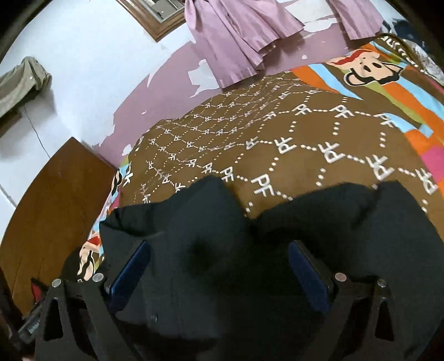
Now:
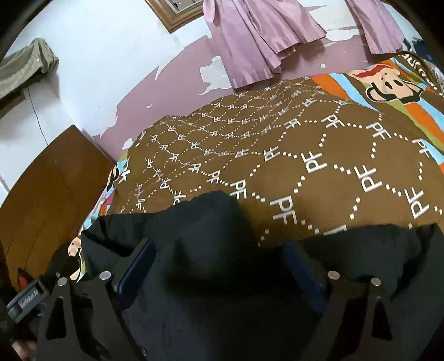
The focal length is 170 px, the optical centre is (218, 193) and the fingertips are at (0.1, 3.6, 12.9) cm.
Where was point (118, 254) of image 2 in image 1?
[136, 236]
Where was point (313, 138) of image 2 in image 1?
[285, 126]
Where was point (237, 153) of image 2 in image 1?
[226, 147]
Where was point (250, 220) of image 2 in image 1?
[237, 197]
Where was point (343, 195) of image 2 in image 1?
[309, 168]
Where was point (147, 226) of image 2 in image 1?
[155, 212]
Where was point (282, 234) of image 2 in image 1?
[263, 204]
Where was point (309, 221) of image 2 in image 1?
[283, 192]
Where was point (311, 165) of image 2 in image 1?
[283, 148]
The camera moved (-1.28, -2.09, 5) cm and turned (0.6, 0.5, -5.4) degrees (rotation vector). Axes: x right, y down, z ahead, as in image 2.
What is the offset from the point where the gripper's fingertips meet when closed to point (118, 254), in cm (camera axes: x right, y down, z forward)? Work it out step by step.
In image 1: (136, 236)
Lens distortion: too large to triangulate
Depth by eye ≈ 16.9 cm
Right of the camera ≈ -12.0 cm
Down from the camera ≈ 7.2 cm
From the fingertips = (right, down, depth) - fingertips = (-12.0, 7.2, 16.9) - (0.1, 3.6, 12.9) = (-12.1, 3.6, 4.0) cm
Is that point where the fingertips would close? no
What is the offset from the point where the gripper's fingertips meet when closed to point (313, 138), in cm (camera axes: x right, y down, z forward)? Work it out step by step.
In image 1: (285, 126)
Lens distortion: too large to triangulate
Depth by eye ≈ 19.1 cm
Right of the camera ≈ 12.5 cm
Down from the camera ≈ -7.2 cm
From the fingertips = (right, down, depth) - fingertips = (12.5, -7.2, 19.1) - (0.1, 3.6, 12.9) = (12.4, -10.8, 6.2) cm
Is that point where the fingertips would close? no
